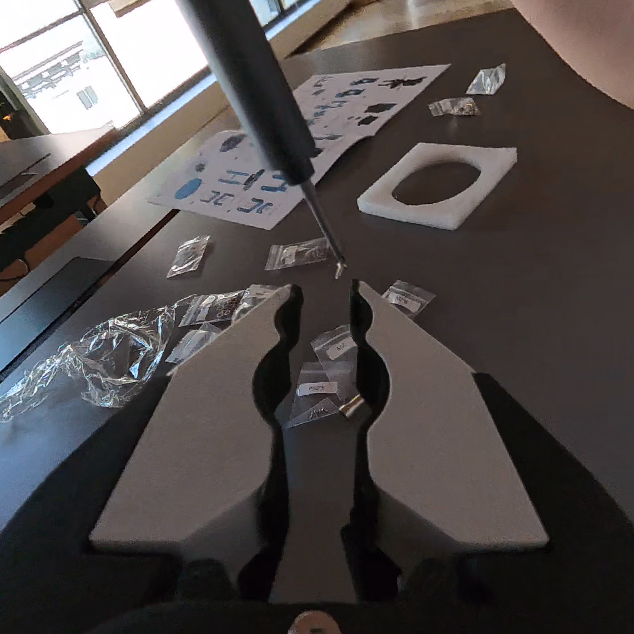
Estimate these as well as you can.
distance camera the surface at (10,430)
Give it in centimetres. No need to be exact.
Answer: 41
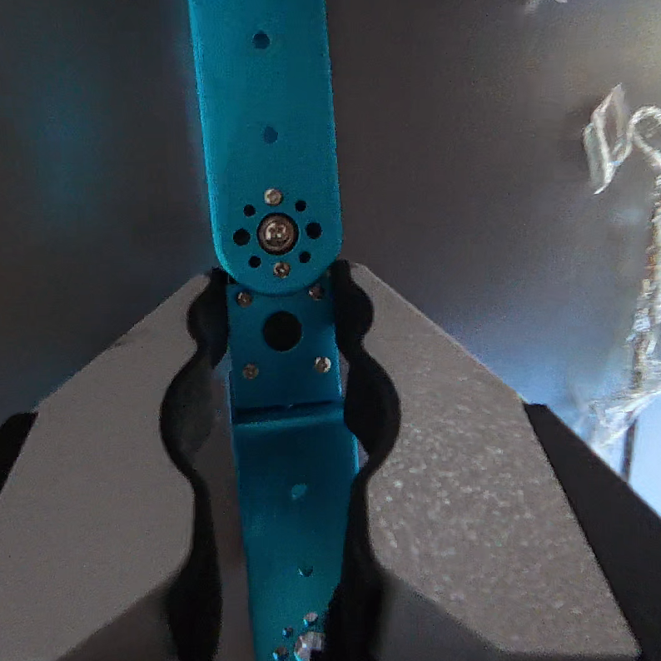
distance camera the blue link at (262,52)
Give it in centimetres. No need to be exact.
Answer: 13
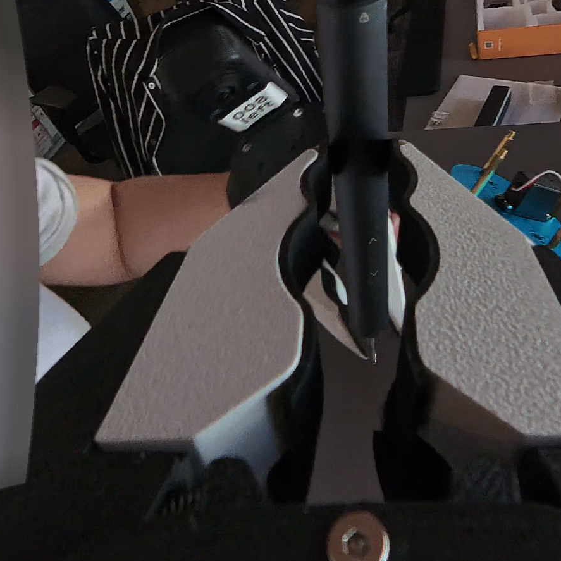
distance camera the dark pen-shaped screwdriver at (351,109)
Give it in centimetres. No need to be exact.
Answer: 12
